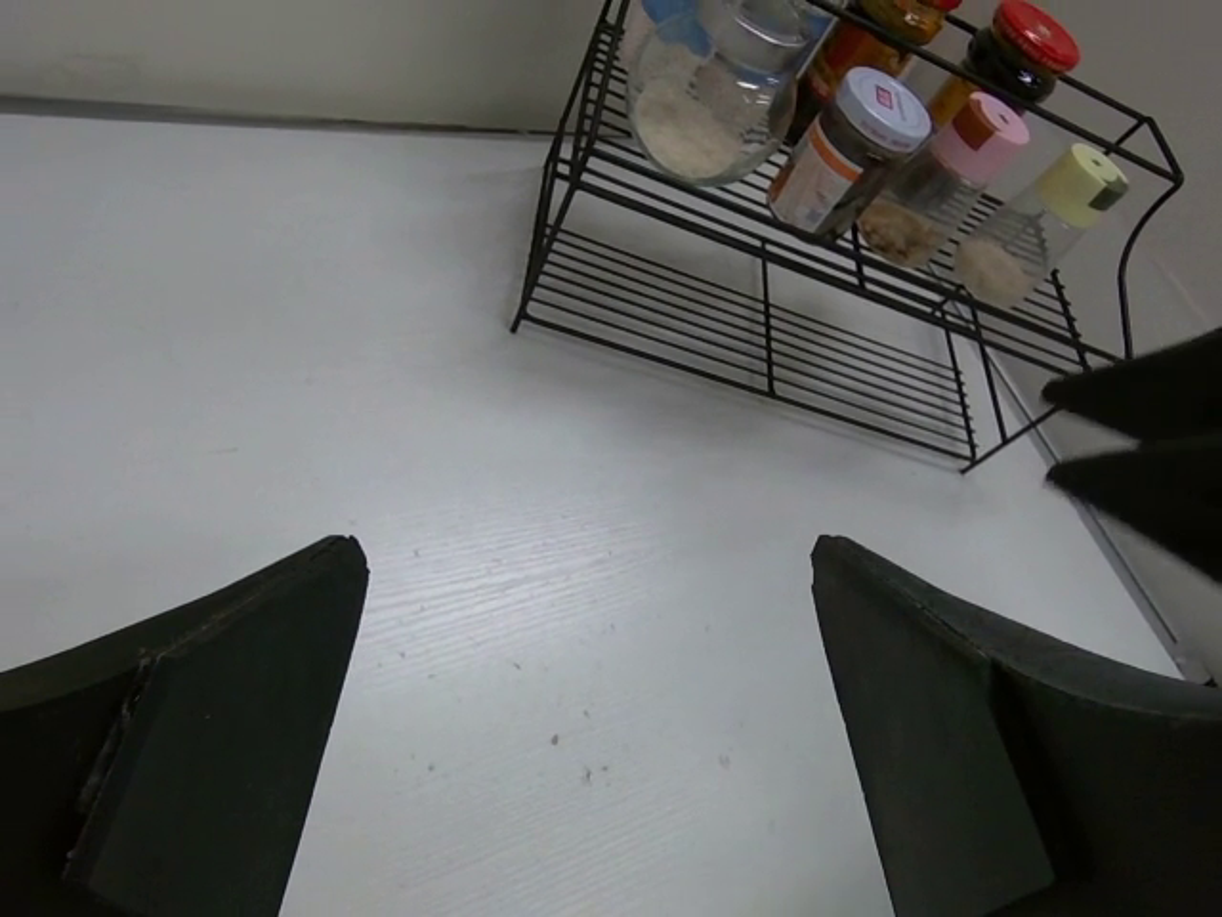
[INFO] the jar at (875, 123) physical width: 5.7 cm.
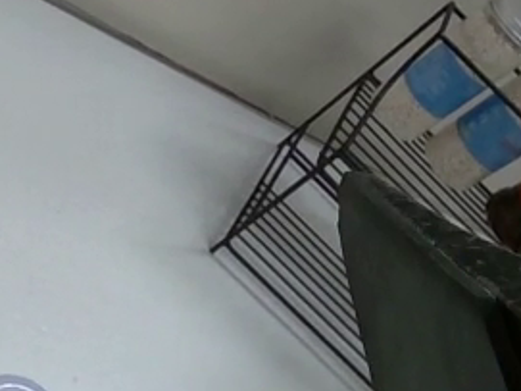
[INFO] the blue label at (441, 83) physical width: 5.1 cm.
